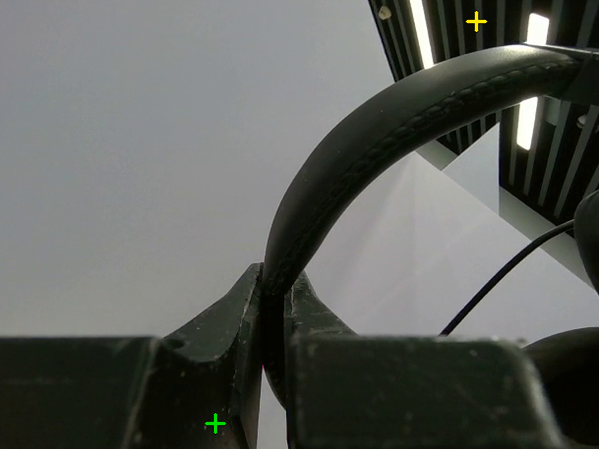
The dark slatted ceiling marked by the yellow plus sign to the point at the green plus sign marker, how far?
391cm
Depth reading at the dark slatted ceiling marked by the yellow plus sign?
324cm
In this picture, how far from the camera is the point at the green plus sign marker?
6cm
